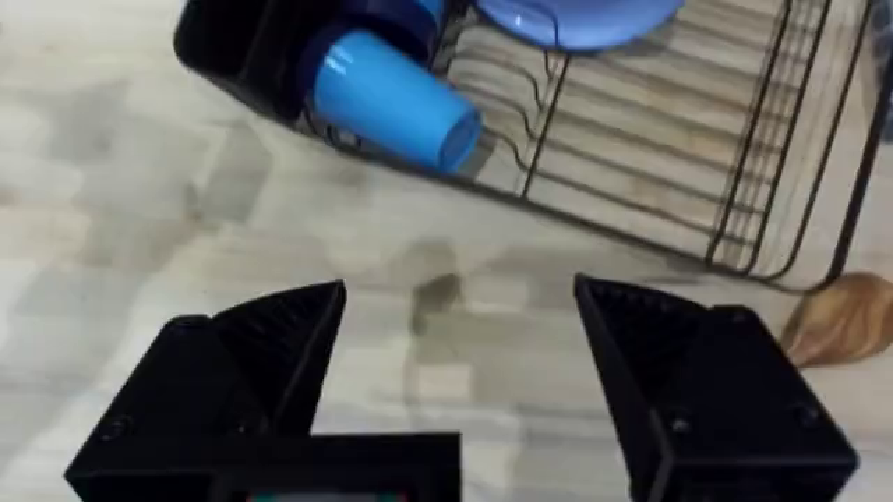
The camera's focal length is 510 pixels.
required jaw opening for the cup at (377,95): 2.4 inches.
